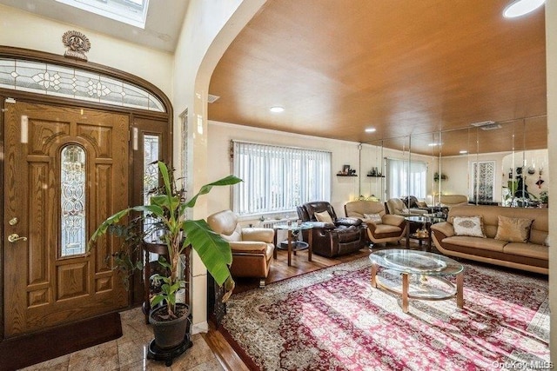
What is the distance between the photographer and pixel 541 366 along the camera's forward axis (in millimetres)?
1870

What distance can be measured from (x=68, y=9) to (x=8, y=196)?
1.70 metres

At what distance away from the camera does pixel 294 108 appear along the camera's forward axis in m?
3.54

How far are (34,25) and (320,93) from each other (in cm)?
277

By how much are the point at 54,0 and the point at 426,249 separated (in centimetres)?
651

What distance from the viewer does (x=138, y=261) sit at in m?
2.28

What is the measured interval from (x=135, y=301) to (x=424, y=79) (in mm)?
3817

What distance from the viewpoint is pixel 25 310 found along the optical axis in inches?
88.4

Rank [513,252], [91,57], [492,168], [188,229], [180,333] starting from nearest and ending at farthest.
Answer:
[188,229]
[180,333]
[91,57]
[513,252]
[492,168]

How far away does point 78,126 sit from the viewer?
2.44 metres

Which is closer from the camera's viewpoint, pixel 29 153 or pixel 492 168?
pixel 29 153

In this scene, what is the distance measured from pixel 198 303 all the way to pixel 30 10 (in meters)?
2.95

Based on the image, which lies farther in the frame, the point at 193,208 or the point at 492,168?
the point at 492,168

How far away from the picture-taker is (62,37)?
2.32 meters

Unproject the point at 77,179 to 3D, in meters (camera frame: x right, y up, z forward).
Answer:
(-1.96, 0.06, 2.46)

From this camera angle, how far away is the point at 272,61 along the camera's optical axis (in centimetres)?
218

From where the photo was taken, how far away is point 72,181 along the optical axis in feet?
8.01

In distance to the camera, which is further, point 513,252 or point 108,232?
point 513,252

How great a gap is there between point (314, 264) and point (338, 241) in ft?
2.14

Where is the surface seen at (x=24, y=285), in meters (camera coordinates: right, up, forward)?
(-2.25, -0.89, 2.24)

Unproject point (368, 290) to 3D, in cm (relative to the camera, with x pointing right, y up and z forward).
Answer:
(113, -132, 315)

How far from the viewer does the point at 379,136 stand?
5.80 m

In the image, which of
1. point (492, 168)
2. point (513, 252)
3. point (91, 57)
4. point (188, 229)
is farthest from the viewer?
point (492, 168)
